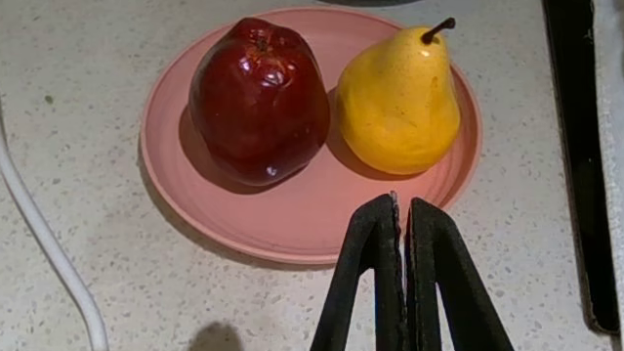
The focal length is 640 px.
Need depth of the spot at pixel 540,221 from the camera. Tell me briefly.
37.1 cm.
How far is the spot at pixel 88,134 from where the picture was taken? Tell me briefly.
40.7 cm.
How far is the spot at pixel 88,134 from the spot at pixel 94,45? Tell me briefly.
About 8.3 cm.
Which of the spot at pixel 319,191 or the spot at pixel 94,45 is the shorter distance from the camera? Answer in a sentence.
Pretty sure it's the spot at pixel 319,191.
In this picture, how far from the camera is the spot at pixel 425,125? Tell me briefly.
About 34.7 cm from the camera.
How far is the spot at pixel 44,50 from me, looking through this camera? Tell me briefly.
Close to 45.3 cm.
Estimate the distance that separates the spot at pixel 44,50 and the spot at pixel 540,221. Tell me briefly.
Straight line: 34.6 cm.
